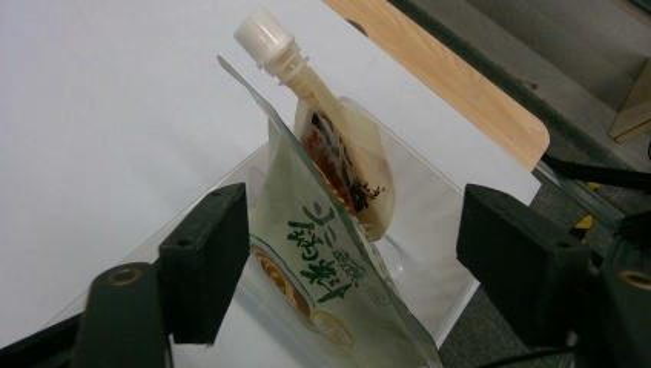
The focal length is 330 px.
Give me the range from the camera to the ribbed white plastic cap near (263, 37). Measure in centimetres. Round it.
12 centimetres or so.
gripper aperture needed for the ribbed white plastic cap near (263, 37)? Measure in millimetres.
My estimate is 16 millimetres.
